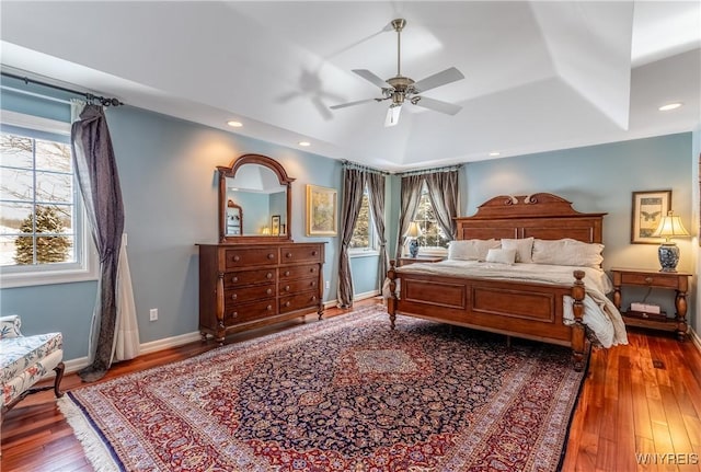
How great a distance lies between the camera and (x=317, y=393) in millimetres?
2488

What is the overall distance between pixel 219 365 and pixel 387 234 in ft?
13.8

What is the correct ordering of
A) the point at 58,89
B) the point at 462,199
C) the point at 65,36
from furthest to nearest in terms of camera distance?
1. the point at 462,199
2. the point at 58,89
3. the point at 65,36

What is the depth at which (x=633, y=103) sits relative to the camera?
3.24m

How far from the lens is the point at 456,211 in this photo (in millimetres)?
5738

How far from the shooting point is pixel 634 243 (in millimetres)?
4336

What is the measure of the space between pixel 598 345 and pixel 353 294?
3.39 metres

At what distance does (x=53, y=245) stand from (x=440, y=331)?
3.98m

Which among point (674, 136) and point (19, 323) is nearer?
point (19, 323)

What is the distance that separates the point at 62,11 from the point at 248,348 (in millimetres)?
2988

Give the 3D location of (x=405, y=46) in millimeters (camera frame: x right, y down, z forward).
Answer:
(517, -1772, 3160)

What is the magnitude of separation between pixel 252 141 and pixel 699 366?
201 inches

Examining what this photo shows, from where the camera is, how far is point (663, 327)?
12.8 ft

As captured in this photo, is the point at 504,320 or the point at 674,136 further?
the point at 674,136

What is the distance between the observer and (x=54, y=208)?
293 cm

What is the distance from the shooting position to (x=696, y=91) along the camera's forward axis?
2898 mm

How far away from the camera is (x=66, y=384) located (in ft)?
8.75

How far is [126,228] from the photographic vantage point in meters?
3.21

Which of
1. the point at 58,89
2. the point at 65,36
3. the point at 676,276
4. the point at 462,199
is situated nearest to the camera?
the point at 65,36

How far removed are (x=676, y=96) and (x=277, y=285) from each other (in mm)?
4329

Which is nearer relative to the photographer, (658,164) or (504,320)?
(504,320)

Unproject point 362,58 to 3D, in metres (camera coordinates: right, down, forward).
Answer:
(0.11, -1.75, 3.33)

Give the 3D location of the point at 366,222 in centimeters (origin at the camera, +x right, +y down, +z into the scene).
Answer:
(29, -24, 623)
